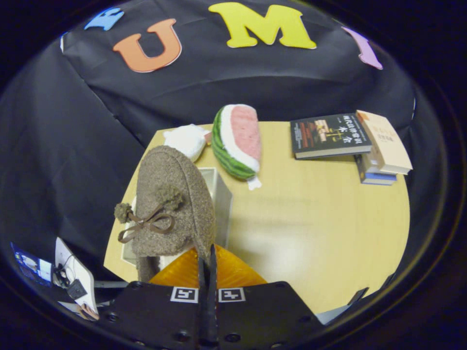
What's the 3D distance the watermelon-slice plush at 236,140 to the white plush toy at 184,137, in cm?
About 18.8 centimeters
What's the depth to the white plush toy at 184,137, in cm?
About 49.7 centimeters
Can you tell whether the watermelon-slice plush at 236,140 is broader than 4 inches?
Yes
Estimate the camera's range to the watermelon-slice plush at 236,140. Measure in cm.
About 40.0 centimeters
